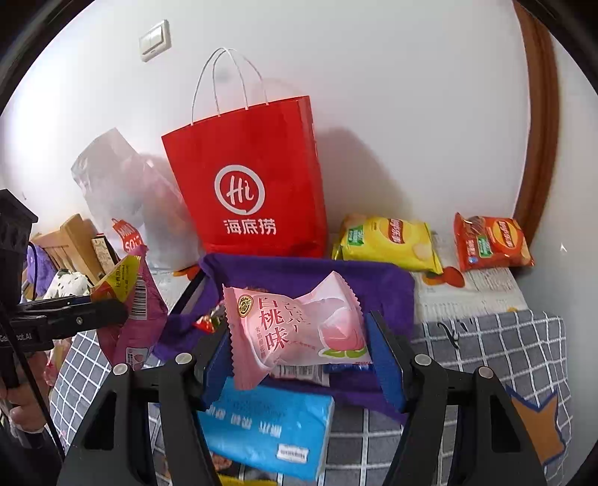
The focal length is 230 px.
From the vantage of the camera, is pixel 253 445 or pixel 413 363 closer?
pixel 413 363

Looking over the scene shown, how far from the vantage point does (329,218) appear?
0.47 m

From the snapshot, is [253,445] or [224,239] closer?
[253,445]

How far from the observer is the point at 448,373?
0.06 m

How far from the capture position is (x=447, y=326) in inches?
10.18

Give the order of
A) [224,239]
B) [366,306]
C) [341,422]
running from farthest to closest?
[224,239] > [366,306] > [341,422]

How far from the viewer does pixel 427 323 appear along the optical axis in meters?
0.27

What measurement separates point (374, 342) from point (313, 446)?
0.442 ft

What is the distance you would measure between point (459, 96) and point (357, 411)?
1.683ft

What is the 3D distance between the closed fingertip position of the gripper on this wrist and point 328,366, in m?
0.15

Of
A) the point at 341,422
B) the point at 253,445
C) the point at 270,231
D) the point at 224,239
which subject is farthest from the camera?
the point at 224,239

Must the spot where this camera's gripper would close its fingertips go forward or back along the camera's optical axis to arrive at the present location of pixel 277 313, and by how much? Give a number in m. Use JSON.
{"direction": "back", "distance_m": 0.030}

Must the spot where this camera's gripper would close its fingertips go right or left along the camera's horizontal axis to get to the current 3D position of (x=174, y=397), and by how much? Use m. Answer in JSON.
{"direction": "left", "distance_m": 0.041}

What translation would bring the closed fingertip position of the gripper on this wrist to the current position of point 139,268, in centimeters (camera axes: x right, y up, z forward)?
(-11.8, 2.6, 0.5)

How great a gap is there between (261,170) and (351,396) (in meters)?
0.29

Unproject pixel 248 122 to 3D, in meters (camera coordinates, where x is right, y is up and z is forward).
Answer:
(-0.069, 0.167, 0.251)

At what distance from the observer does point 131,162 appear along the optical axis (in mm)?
306

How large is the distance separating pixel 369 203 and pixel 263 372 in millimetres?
409

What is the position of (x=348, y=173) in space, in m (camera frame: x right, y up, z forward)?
(0.086, 0.154, 0.412)

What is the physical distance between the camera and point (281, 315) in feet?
0.32

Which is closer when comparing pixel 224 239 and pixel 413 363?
pixel 413 363

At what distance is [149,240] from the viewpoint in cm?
37.0

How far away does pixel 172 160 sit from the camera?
11.88 inches

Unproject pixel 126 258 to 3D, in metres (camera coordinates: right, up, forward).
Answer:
(-0.123, -0.003, 0.126)

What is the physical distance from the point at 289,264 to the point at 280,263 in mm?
16

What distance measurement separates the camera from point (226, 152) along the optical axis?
286 millimetres

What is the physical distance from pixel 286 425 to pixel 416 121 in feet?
1.54
